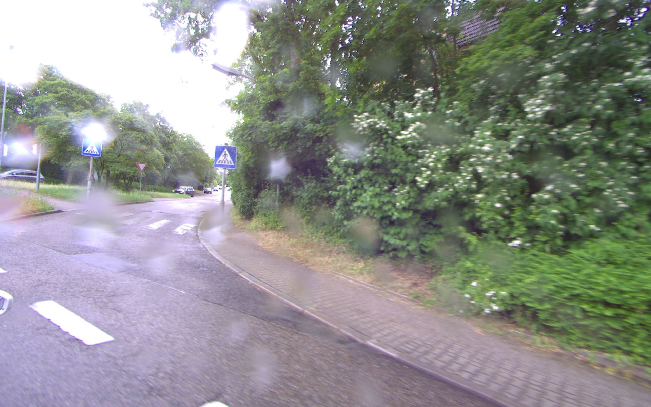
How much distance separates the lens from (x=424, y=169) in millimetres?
6420

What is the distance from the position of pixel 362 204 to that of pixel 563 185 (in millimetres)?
3558

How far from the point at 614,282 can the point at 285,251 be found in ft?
22.9

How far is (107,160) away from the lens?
788 inches

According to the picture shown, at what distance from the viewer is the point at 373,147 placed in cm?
667

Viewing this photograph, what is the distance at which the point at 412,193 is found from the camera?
21.6 ft

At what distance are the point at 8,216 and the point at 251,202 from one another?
7.89m

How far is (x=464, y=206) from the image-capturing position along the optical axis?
6127mm

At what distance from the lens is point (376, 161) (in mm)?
6808

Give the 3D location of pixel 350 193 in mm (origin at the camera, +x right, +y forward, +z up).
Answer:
(534, 7604, 427)

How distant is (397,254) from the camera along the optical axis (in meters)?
7.20

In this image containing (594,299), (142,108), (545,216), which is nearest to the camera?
(594,299)

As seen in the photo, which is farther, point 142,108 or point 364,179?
point 142,108

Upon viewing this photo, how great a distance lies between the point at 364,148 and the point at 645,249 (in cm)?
492

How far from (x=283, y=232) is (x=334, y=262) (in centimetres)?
407

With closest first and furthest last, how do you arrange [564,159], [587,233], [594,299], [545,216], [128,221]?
[594,299] < [587,233] < [545,216] < [564,159] < [128,221]

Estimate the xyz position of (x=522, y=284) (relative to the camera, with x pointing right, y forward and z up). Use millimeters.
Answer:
(2685, 4598, -947)

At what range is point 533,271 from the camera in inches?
182

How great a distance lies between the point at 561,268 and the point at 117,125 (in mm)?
23725

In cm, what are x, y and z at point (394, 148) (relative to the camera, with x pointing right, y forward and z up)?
(134, 665, 124)

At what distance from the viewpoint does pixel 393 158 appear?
6632mm

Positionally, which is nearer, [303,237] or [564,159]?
[564,159]

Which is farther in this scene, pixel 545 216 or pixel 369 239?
pixel 369 239
